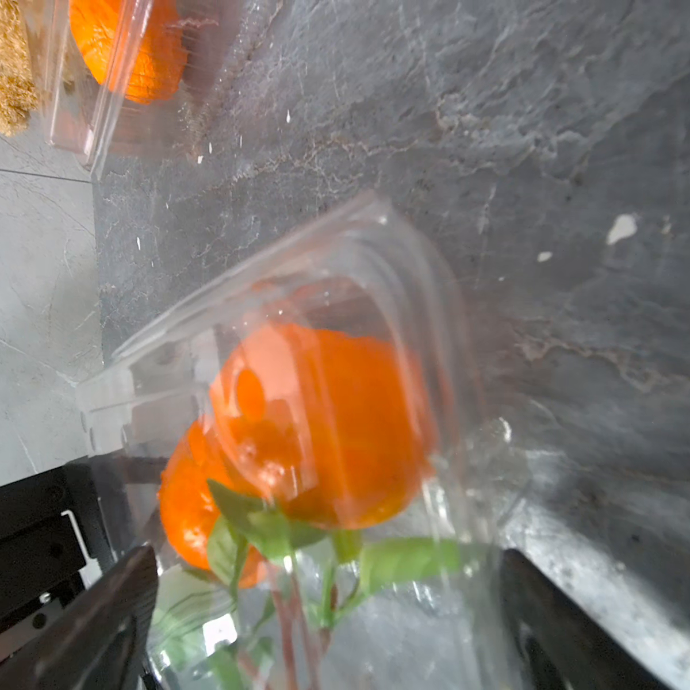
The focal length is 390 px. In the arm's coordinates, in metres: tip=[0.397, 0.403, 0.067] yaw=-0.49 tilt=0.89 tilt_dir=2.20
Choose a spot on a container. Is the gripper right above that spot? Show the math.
Container: pixel (166, 51)
Going straight down, the gripper lands at: (444, 496)
Error right in the picture ≈ -0.155 m
Error up in the picture ≈ 0.180 m
Picture right, in the arm's axes = (cos(yaw), sin(yaw)) = (cos(-0.49), sin(-0.49)) = (0.882, -0.471)
Picture up, in the arm's axes = (-sin(yaw), cos(yaw)) = (0.471, 0.882)
Move = error right × picture right + error up × picture up = -0.155 × (0.882, -0.471) + 0.180 × (0.471, 0.882) = (-0.052, 0.232) m
Goal = tip + move = (0.397, 0.403) + (-0.052, 0.232) = (0.345, 0.635) m
Length of the move = √((-0.052)² + 0.232²) = 0.238 m
Lined up (within 0.02 m)? 0.238 ≥ 0.02, so no
